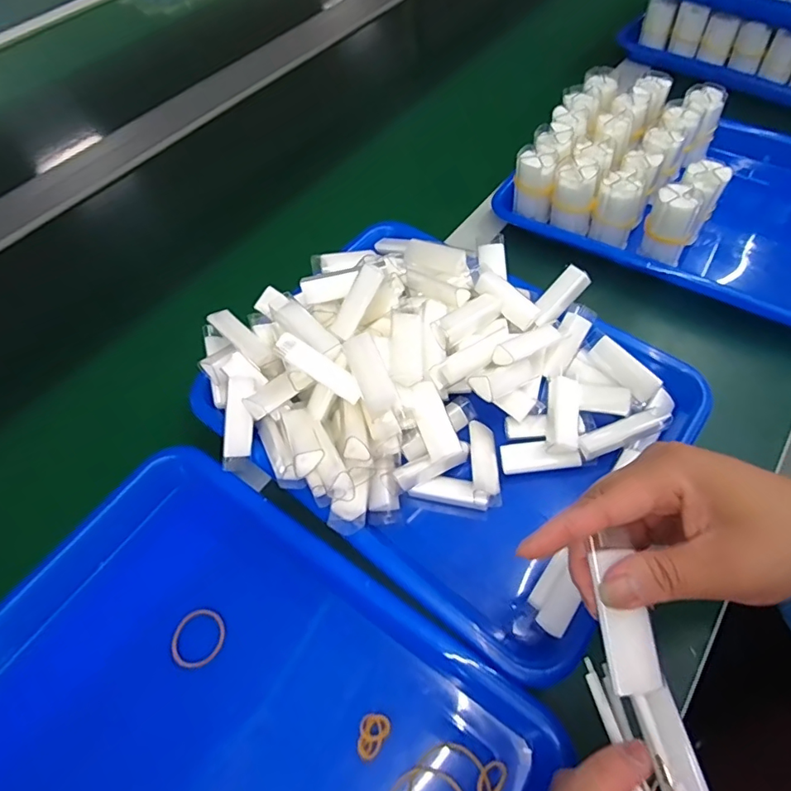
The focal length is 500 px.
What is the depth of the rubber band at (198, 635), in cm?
31.8
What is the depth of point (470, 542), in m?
0.32
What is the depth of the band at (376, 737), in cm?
28.1
